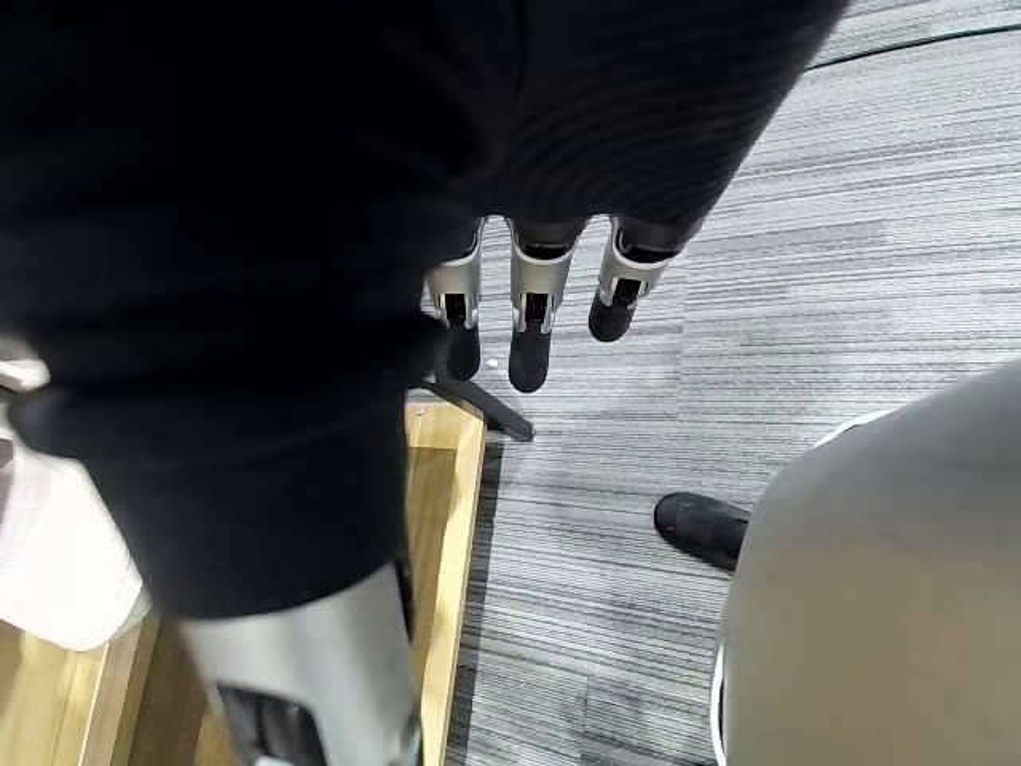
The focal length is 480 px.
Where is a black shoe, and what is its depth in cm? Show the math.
Location: (702, 529)
Edge pixels: (689, 555), (708, 497)
Span in the image = √((708 - 689)² + (555 - 497)²) = 61 px
Real span ≈ 6.5 cm
Depth = focal length · real span / span in the image = 480 · 6.5 / 61 = 51.1 cm
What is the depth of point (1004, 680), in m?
0.097
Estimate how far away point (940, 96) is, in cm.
54.1
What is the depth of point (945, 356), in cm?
48.2
